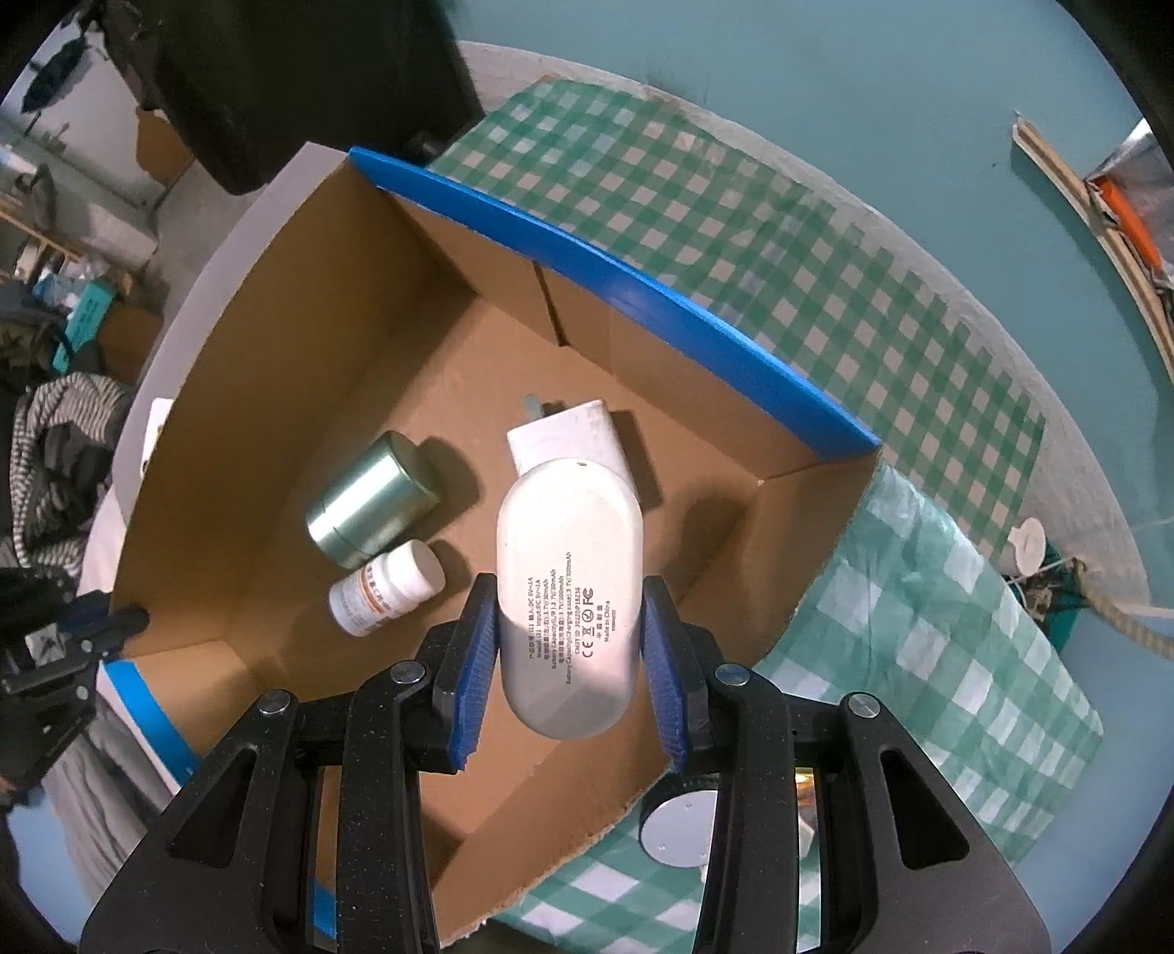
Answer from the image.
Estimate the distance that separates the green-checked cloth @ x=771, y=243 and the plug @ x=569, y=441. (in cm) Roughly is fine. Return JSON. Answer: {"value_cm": 56}
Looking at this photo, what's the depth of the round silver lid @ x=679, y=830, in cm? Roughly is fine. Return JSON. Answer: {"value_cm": 17}
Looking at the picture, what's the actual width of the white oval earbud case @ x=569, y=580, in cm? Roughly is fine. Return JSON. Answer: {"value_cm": 3}
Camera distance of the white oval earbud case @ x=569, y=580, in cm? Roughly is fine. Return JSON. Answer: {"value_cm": 10}
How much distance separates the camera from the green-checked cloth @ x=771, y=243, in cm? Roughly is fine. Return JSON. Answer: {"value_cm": 55}
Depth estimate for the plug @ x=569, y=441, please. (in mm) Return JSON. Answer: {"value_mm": 199}
